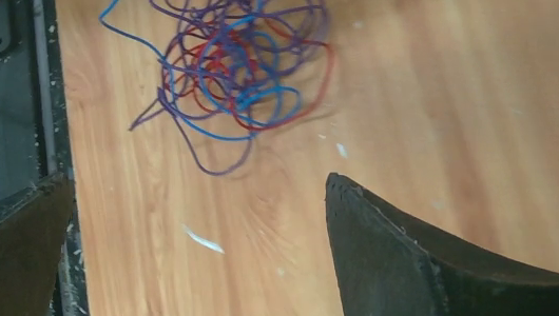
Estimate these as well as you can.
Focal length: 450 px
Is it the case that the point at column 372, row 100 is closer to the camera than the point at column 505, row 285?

no

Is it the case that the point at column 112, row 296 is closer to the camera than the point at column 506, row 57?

no

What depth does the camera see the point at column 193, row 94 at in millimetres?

299 millimeters

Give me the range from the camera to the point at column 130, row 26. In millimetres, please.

325 millimeters

